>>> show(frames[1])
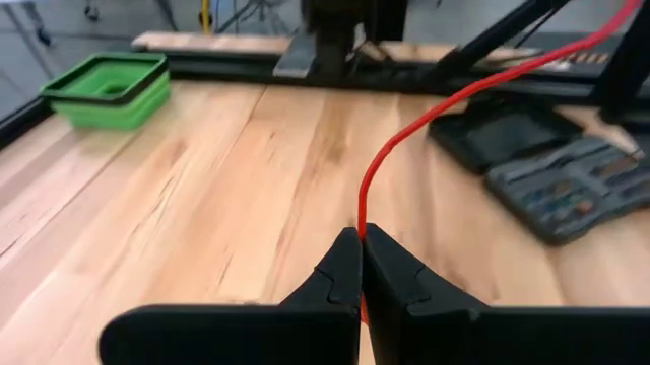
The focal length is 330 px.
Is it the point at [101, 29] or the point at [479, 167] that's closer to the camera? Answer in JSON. {"value": "point at [479, 167]"}
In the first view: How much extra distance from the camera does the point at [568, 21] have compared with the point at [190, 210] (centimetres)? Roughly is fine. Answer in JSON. {"value_cm": 230}
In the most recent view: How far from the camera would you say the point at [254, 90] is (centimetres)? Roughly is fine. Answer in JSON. {"value_cm": 47}
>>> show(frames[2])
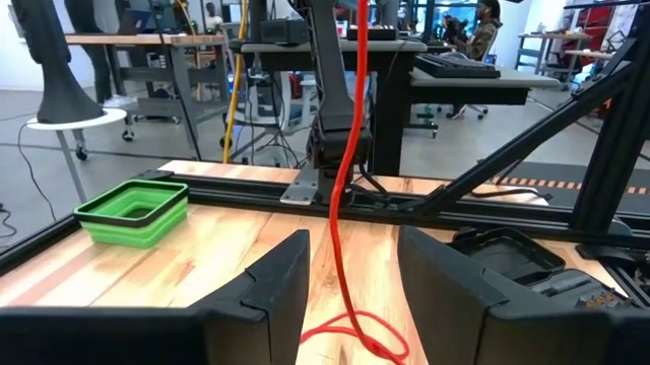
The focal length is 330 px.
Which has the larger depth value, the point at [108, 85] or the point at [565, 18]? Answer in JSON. {"value": "point at [565, 18]"}
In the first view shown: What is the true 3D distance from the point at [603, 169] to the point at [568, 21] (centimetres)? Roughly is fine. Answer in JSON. {"value_cm": 312}
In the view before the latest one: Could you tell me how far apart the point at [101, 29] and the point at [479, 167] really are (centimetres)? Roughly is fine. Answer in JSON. {"value_cm": 333}
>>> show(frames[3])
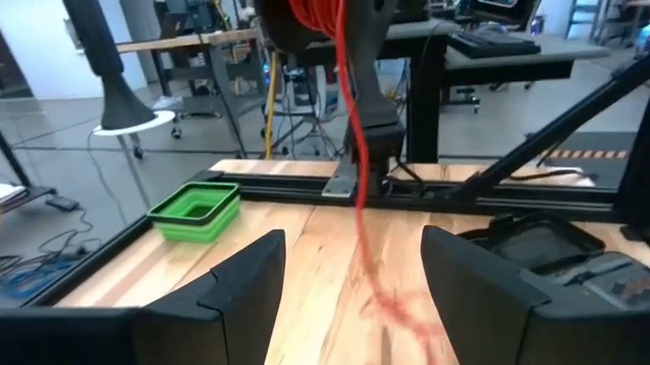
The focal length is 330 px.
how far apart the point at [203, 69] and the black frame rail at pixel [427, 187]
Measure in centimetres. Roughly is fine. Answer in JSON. {"value_cm": 310}
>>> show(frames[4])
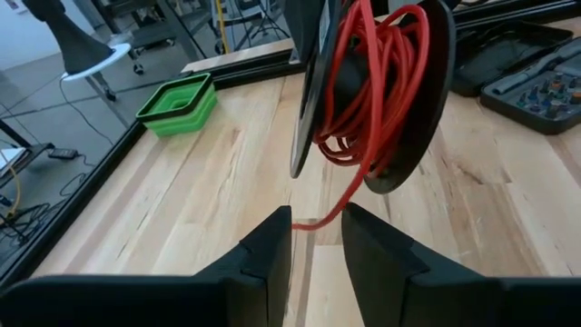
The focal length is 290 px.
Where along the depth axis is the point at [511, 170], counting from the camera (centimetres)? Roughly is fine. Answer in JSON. {"value_cm": 27}
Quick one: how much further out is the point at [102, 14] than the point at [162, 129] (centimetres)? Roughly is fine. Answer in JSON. {"value_cm": 249}
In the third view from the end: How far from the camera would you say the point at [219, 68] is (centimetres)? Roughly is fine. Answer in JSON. {"value_cm": 295}
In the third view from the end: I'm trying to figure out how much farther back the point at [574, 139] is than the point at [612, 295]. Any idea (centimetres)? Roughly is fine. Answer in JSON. {"value_cm": 299}
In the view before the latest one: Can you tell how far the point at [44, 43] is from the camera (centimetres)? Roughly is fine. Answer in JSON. {"value_cm": 441}
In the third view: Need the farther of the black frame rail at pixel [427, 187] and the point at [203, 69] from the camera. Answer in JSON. {"value": "point at [203, 69]"}
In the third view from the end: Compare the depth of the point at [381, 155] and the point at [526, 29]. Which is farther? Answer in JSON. {"value": "point at [526, 29]"}
